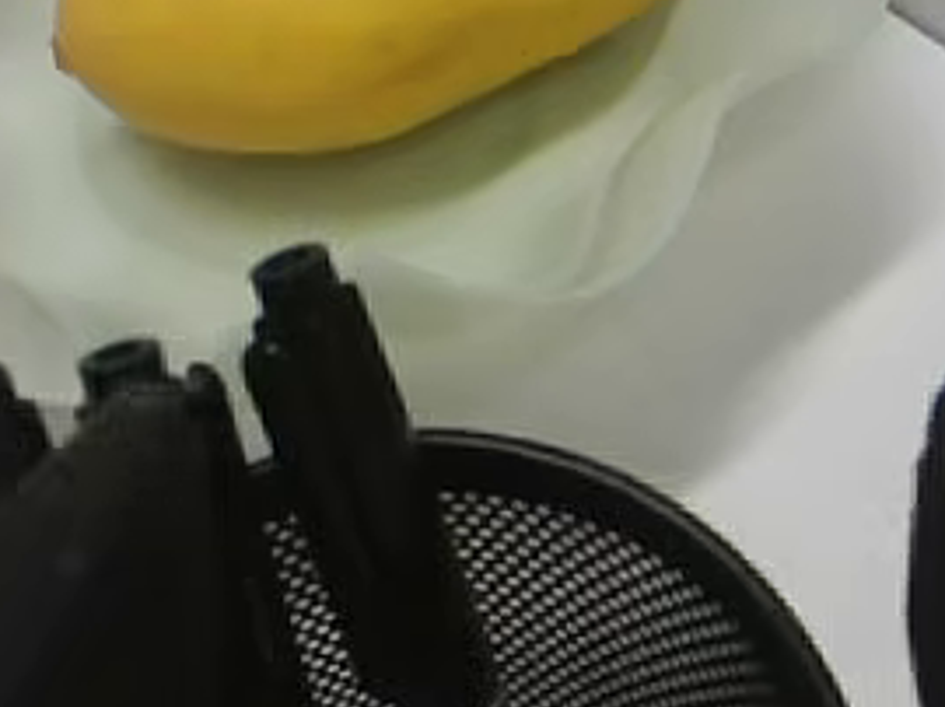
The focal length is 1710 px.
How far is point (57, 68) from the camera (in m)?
0.327
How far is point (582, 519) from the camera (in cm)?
16.7
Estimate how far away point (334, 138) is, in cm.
31.6
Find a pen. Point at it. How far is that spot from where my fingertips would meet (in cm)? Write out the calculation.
Where the fingertips would meet: pixel (568, 519), depth ≈ 12.1 cm
Pen: pixel (316, 365), depth ≈ 14.6 cm
Forward = object depth - fingertip depth = 14.6 - 12.1 = 2.5 cm
Right of the fingertips ≈ -2.2 cm
Down from the fingertips ≈ -0.8 cm
Total distance = √(forward² + right² + down²) = √(2.5² + (-2.2)² + (-0.8)²) = 3.4 cm
